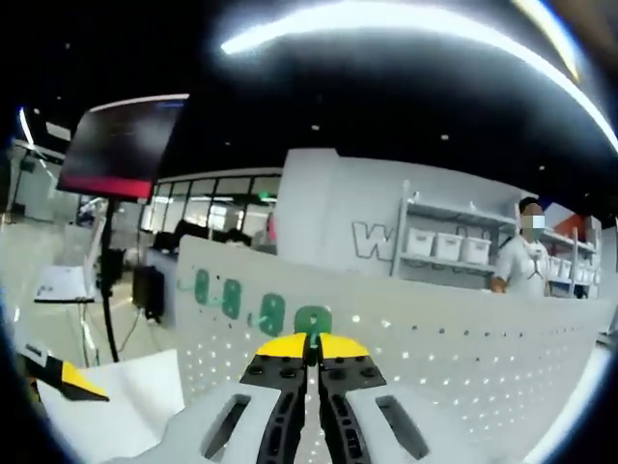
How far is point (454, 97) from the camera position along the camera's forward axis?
3.934 feet

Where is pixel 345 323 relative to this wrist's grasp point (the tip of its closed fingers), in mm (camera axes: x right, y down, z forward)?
(16, 16, 35)

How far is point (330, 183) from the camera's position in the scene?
2.72 metres

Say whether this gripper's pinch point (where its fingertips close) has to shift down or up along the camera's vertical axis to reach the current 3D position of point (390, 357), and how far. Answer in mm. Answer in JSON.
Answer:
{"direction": "down", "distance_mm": 46}

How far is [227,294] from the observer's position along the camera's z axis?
8.05 inches

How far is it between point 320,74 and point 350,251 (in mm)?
2099

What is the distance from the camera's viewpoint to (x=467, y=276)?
188.4 cm

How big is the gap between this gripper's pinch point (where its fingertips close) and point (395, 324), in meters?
0.06

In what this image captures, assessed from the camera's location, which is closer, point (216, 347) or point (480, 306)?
point (480, 306)

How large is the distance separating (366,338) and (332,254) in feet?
8.28

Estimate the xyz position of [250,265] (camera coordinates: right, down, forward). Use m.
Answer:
(-0.062, 0.026, 0.198)

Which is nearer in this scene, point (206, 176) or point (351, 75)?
point (351, 75)

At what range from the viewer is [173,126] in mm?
406

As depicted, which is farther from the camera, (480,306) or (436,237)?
(436,237)

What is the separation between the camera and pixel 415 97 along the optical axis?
1.42 m

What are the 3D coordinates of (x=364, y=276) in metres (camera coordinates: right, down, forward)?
(0.042, 0.031, 0.162)

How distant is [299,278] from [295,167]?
9.559ft

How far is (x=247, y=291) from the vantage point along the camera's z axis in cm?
19.6

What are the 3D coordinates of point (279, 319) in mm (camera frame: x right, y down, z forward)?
(-31, 76, 182)

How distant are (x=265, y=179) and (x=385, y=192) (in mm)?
2374

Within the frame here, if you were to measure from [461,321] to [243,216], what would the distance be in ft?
13.35

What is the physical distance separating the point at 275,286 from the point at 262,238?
2.60 meters

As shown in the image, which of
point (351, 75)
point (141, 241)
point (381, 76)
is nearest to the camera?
point (381, 76)

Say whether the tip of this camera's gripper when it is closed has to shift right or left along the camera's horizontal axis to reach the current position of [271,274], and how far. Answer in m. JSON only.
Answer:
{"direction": "left", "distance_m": 0.050}

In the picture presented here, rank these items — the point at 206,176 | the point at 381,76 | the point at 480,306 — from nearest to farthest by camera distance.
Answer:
1. the point at 480,306
2. the point at 381,76
3. the point at 206,176

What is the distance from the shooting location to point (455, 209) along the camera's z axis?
5.710 ft

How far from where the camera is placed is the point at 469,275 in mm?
1877
